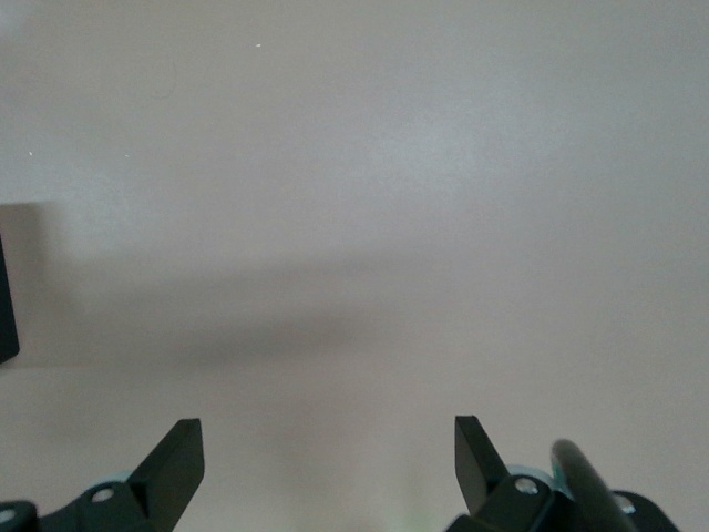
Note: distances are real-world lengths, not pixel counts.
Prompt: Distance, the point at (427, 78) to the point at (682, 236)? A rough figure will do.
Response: 42 cm

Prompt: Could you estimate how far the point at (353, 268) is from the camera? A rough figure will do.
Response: 62 cm

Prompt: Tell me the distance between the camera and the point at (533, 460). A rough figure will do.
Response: 65 cm

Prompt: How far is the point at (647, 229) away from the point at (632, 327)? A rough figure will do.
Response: 14 cm

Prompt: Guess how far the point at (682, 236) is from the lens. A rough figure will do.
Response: 59 cm

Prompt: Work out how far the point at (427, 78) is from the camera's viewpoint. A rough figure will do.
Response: 57 cm

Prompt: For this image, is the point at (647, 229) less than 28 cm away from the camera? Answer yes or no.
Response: no

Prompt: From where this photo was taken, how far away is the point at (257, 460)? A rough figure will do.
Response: 67 cm

